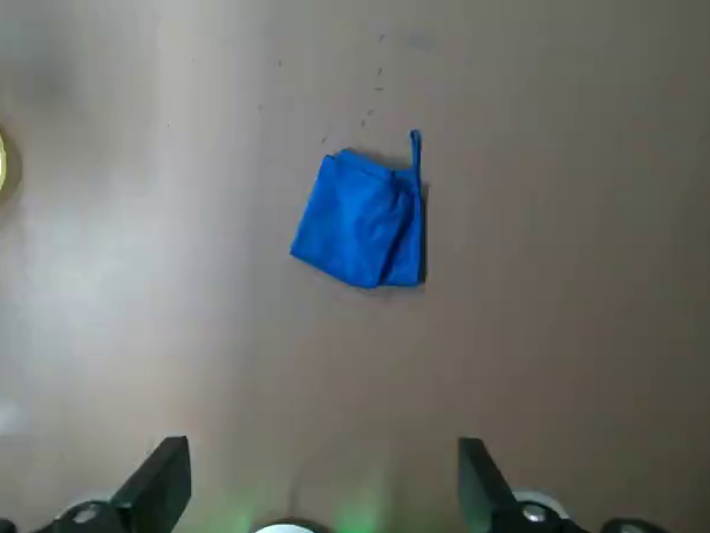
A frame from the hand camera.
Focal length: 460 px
how much do i slide the jaws over and up or down so they're lined up on the blue cloth at <363, 221>
Report lengths in cm. Leave out the unit. Use signs: + is right and down.
2.1, -8.2
Tool tip moves 90 cm along its heading. Still short of the blue cloth at <363, 221> afterwards?
No.
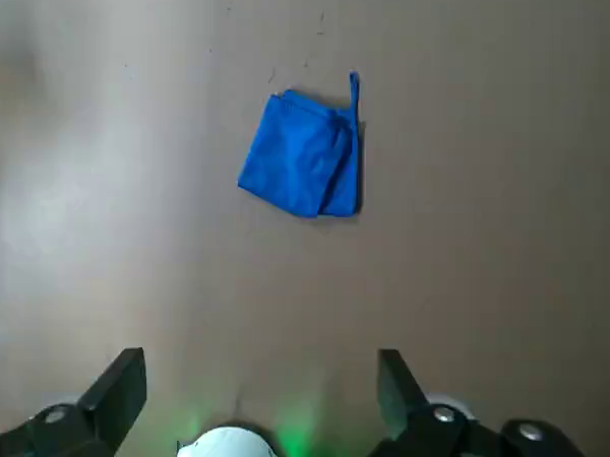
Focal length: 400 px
how much do i slide the jaws over and up or down so they're lined up on the blue cloth at <305, 157>
Report lengths in cm. Leave out the unit. Positive means right and down.
3.3, -8.7
Tool tip moves 20 cm along its heading. Still short of the blue cloth at <305, 157> afterwards?
Yes.
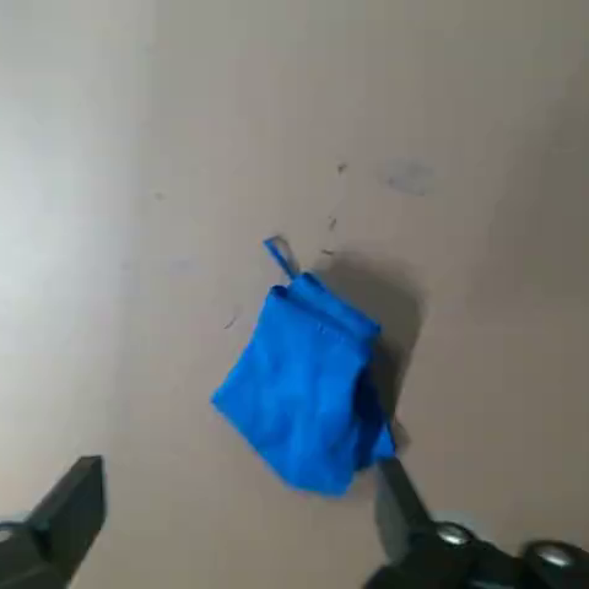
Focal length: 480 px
Tool tip moves 7.8 cm along its heading. Still short of the crumpled blue cloth at <307, 385> afterwards?
Yes.
